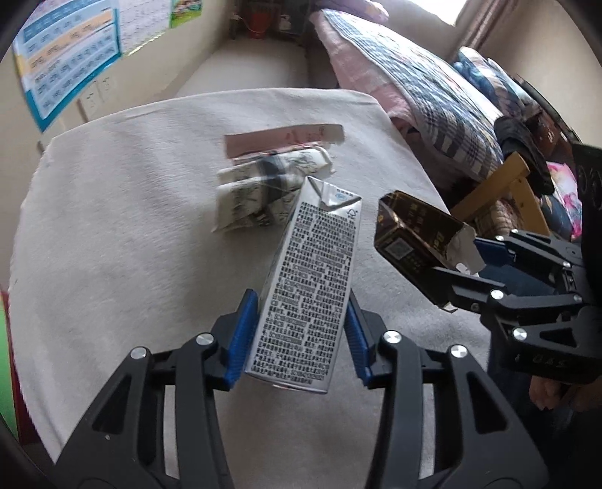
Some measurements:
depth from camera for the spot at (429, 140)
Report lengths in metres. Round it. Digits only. 0.31
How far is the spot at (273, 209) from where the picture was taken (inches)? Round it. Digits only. 7
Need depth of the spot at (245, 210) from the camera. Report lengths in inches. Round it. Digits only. 6
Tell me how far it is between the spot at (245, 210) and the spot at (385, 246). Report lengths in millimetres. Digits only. 89
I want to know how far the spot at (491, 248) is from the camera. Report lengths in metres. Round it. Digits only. 0.12
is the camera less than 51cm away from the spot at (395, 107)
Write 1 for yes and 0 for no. 1
